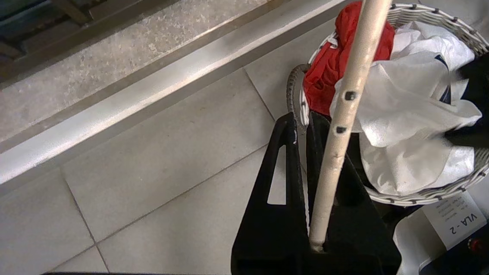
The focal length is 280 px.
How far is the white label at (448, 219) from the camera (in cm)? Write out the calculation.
True size ≈ 9.7 cm
Endpoints: (434, 229), (474, 203)
Apparent size = √((474 − 434)² + (229 − 203)²) = 48 px
Distance = focal length × true size / apparent size = 280 × 9.7 / 48 = 56.6 cm
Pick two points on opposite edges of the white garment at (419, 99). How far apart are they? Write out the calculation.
True size ≈ 30.0 cm
Endpoints: (406, 194), (431, 25)
Apparent size = √((431 − 406)² + (194 − 25)²) = 171 px
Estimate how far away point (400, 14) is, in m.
0.52
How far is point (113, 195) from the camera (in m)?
0.78
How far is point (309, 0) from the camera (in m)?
0.72
